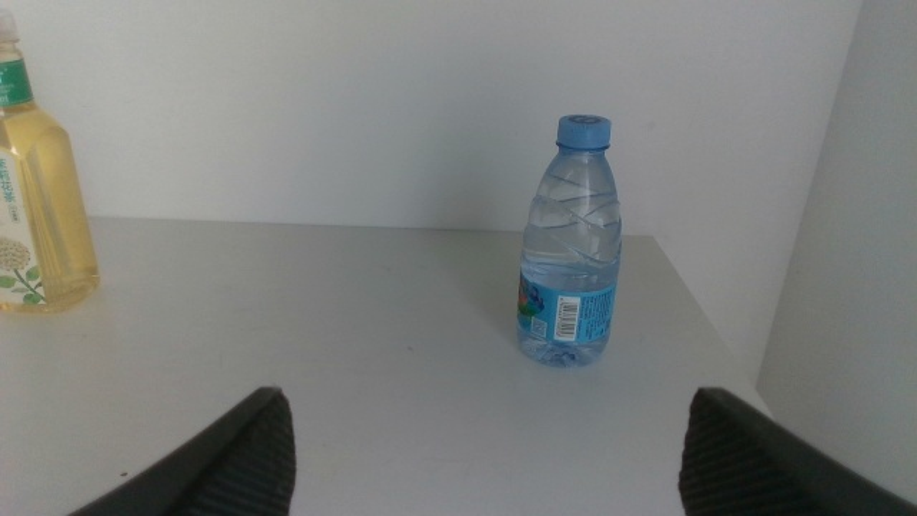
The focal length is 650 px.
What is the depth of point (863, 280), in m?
0.563
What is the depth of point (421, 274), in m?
0.578
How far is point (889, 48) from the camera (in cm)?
53.0
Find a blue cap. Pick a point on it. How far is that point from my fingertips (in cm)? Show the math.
Where the fingertips would meet: pixel (494, 430), depth ~ 11.9 cm
Blue cap: pixel (583, 129), depth ~ 38.4 cm
Forward = object depth - fingertip depth = 38.4 - 11.9 = 26.5 cm
Right of the fingertips ~ 6.8 cm
Down from the fingertips ~ -10.7 cm
Straight-line distance = sqrt(forward**2 + right**2 + down**2) = sqrt(26.5**2 + 6.8**2 + (-10.7)**2) = 29.4 cm
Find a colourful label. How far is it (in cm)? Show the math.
Position in the image: (565, 317)
Edge pixels: (518, 306), (611, 316)
Size in pixels = sqrt((611 - 518)**2 + (316 - 306)**2) = 94 px
Physical size ~ 6.2 cm
Distance = focal length * physical size / size in pixels = 650 * 6.2 / 94 = 42.9 cm
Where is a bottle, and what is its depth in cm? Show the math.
Position in the image: (570, 237)
Edge pixels: (558, 366), (586, 115)
Size in pixels = sqrt((586 - 558)**2 + (366 - 115)**2) = 253 px
Physical size ~ 16.8 cm
Distance = focal length * physical size / size in pixels = 650 * 16.8 / 253 = 43.2 cm
